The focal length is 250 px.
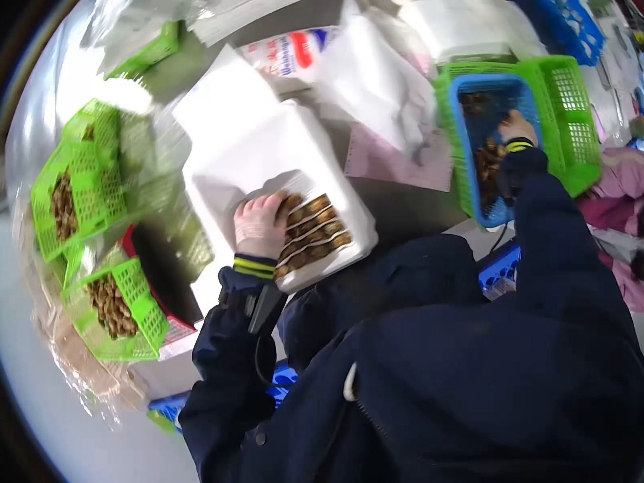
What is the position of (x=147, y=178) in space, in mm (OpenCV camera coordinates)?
(-425, -147, 473)

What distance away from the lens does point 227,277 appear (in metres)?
0.337

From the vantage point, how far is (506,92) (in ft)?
1.157

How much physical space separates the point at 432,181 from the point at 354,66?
29.7 centimetres

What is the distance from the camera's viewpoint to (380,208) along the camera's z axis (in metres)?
0.512

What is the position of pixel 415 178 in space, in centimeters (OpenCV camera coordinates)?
(19.5, -13.6, 48.6)

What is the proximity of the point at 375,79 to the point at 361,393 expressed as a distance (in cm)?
48.2

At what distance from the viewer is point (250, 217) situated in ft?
1.218

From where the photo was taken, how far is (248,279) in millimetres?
338

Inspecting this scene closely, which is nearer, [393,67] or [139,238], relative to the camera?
[393,67]

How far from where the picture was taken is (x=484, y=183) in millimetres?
435

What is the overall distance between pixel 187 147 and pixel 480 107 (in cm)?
63.9

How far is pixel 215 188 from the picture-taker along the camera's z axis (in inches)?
15.42

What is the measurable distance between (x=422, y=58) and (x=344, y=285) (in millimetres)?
479

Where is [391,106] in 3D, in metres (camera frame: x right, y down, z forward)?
(0.124, -0.259, 0.407)

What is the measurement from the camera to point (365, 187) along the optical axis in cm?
49.2

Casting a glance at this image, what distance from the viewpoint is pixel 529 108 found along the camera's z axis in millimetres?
327

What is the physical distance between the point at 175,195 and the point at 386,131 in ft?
1.560

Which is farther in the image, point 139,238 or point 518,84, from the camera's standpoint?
point 139,238

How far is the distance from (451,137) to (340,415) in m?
0.502
